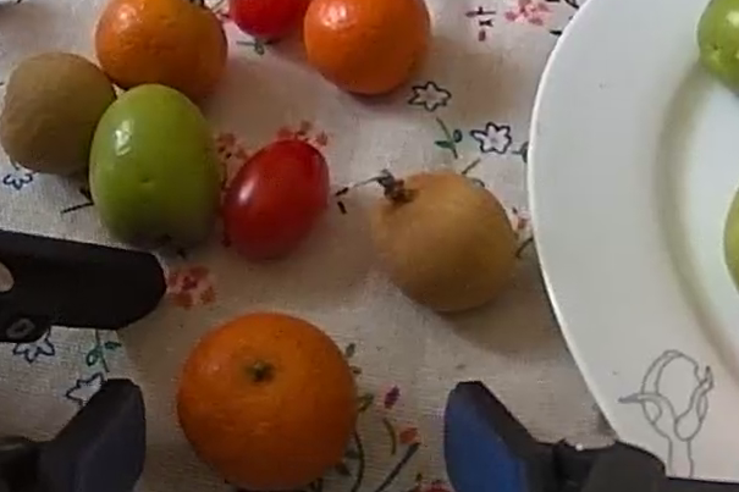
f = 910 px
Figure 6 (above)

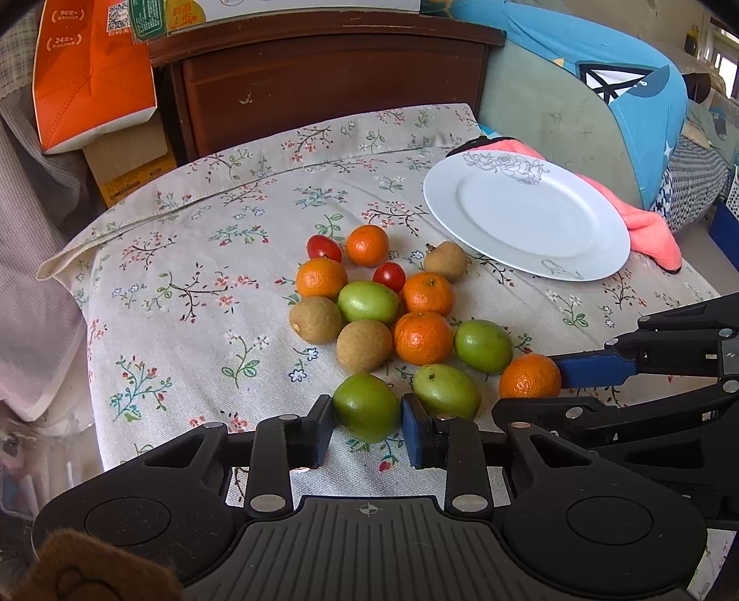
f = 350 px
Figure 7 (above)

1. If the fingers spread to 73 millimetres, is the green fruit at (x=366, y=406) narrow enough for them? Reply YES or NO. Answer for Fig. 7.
YES
